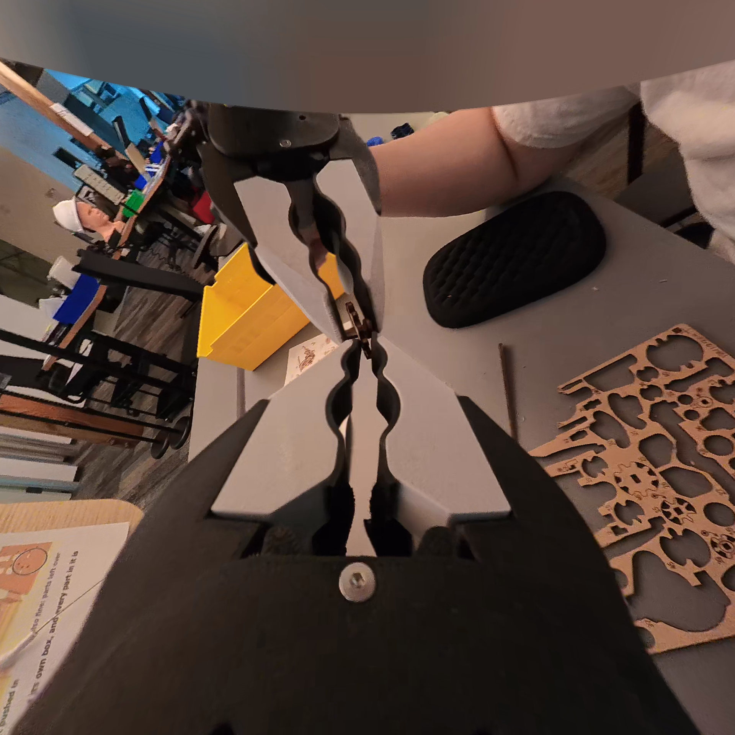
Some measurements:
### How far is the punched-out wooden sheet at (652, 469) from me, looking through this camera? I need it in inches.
about 8.4 inches

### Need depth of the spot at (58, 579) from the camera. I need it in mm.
about 291 millimeters

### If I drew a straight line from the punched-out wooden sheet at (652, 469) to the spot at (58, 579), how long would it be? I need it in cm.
about 51.1 centimeters

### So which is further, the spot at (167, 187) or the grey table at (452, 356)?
the spot at (167, 187)

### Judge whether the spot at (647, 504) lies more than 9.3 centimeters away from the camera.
yes

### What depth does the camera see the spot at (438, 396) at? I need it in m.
about 0.096 meters

